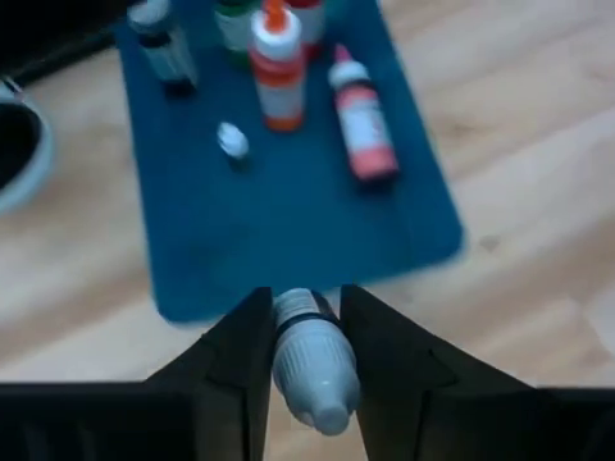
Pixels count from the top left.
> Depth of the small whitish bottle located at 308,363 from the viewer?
3.2 inches
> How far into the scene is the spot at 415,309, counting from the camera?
11.9 inches
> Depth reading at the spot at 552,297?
12.1 inches
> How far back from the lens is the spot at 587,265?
12.3 inches
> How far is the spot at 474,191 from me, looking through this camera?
12.9 inches
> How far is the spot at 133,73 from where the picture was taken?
11.6 inches
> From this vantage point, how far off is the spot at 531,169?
13.1 inches
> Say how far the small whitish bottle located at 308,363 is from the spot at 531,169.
12.3 inches
